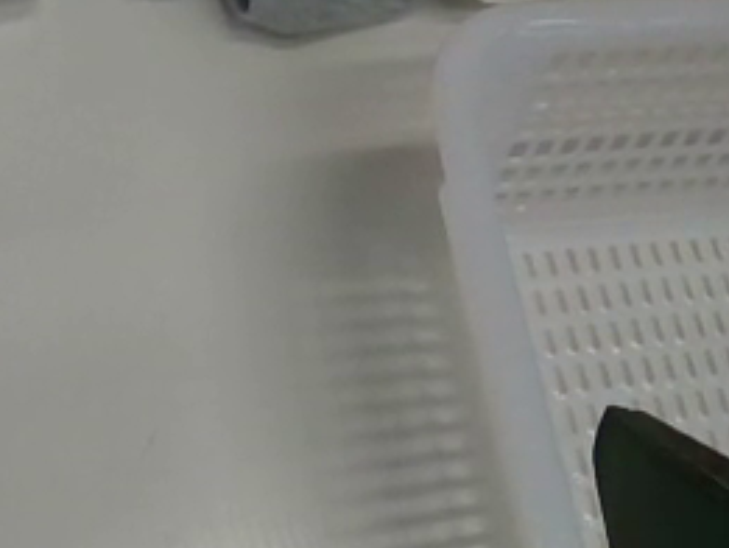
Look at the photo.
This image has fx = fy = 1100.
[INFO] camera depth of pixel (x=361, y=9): 45.1 cm
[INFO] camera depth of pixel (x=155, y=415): 37.7 cm
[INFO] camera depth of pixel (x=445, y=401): 40.6 cm
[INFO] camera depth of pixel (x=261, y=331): 39.9 cm
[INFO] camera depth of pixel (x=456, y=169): 32.8 cm
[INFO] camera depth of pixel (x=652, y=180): 43.9 cm
